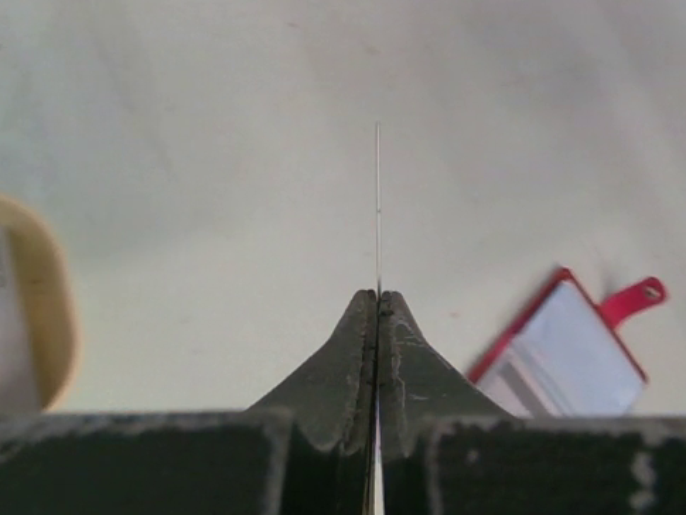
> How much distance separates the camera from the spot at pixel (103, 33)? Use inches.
13.1 inches
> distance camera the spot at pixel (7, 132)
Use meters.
0.299 meters
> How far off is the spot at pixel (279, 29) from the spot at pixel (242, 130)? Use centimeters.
8.1 centimeters
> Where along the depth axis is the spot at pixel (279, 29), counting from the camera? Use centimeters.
38.4 centimeters
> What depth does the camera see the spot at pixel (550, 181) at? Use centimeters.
44.9 centimeters
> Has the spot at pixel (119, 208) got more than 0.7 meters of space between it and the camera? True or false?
false
